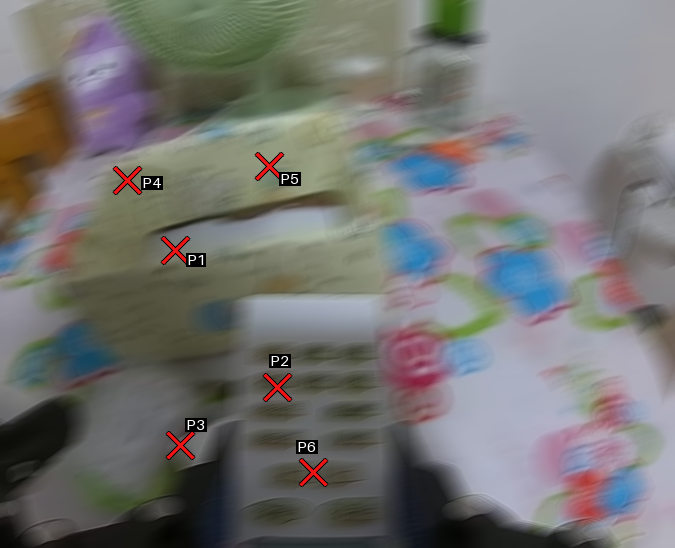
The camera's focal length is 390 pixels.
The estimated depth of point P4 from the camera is 289 mm.
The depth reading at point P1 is 326 mm.
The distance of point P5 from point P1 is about 111 mm.
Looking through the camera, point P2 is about 101 mm away.
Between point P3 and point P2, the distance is 140 mm.
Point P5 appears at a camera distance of 318 mm.
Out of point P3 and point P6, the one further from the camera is point P3.
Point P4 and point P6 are 294 mm apart.
